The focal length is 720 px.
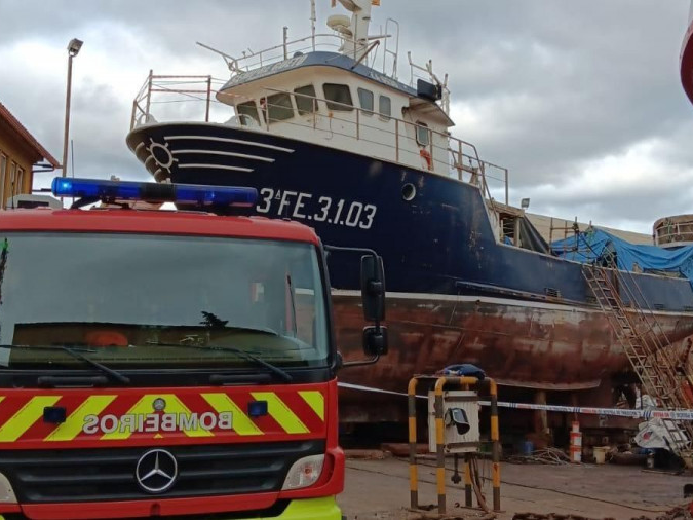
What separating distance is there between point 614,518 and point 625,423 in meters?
9.05

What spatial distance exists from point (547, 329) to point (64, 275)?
10.5 m

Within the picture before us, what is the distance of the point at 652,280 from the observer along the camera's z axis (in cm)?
1557

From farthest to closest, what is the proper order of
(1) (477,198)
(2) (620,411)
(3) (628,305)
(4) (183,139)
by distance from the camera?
(3) (628,305) > (1) (477,198) > (4) (183,139) > (2) (620,411)

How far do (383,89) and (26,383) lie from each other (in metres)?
10.6

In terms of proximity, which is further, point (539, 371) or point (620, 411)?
point (539, 371)

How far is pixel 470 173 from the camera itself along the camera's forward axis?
42.2ft

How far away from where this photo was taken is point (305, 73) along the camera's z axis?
1264cm

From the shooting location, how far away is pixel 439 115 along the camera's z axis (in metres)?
14.1

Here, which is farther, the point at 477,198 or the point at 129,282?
the point at 477,198

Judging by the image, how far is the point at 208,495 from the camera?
3.49m

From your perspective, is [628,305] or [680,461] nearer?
[680,461]

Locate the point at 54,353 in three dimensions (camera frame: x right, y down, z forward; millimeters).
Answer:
(-1385, 441, 3439)

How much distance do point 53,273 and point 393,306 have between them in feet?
25.4

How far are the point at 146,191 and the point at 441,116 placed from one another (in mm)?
10438

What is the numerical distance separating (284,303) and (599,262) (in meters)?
12.2

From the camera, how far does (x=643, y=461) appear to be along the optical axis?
10996 millimetres

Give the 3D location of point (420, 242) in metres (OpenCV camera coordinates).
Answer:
(1.15, -0.28, 11.21)

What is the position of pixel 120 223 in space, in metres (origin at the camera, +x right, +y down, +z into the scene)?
(-1.21, -0.20, 3.86)

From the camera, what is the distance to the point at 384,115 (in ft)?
41.5

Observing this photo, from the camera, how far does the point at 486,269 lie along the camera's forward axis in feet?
39.3

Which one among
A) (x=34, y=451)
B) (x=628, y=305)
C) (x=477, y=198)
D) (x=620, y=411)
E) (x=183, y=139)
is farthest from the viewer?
(x=628, y=305)

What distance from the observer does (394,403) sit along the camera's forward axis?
11.2m
